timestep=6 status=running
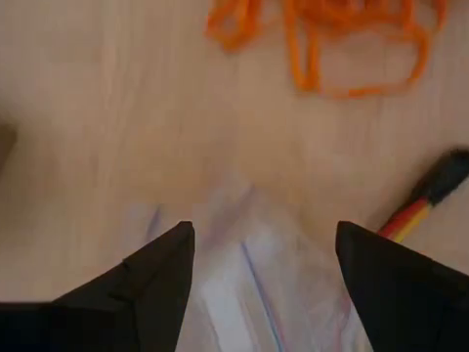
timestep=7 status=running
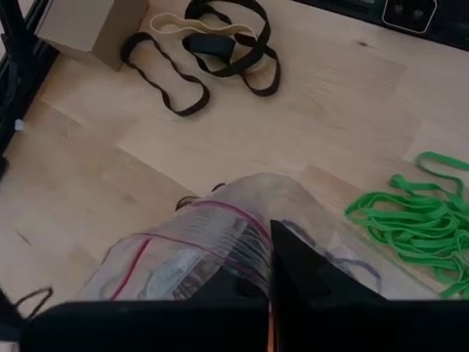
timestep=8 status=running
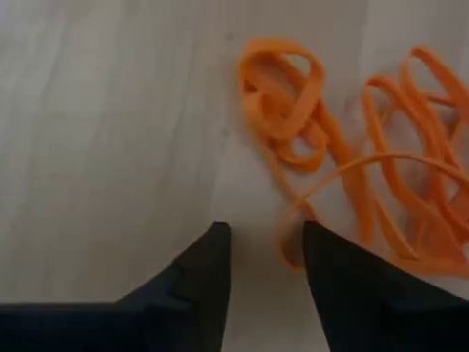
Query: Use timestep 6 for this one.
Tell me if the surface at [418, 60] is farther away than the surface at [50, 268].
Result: nope
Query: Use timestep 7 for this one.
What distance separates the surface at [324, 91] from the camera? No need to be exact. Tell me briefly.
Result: The camera depth at the surface at [324, 91] is 0.33 meters.
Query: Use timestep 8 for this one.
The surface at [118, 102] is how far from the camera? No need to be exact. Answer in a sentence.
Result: Looking through the camera, the surface at [118, 102] is about 0.11 meters away.
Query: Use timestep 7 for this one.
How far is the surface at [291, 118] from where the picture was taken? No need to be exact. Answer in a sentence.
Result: The surface at [291, 118] appears at a camera distance of 0.33 meters.
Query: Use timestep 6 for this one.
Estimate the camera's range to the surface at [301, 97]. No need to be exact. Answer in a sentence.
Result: The distance between the camera and the surface at [301, 97] comes out to 0.19 meters.
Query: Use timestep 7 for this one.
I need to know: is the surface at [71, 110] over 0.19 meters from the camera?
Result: yep
